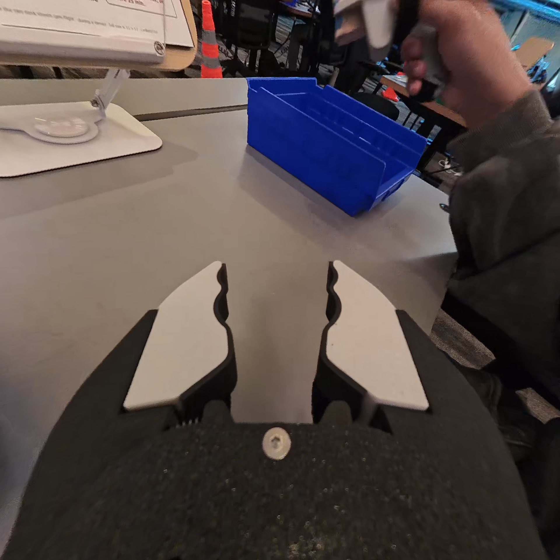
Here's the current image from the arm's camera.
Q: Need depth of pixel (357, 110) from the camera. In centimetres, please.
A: 48.8 centimetres
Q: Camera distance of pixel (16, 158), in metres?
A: 0.290 metres
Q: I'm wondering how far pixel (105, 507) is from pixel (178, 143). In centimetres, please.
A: 48.6 centimetres
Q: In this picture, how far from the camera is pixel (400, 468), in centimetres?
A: 4.5 centimetres
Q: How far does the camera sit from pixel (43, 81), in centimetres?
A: 41.7 centimetres
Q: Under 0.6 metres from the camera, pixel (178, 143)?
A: yep
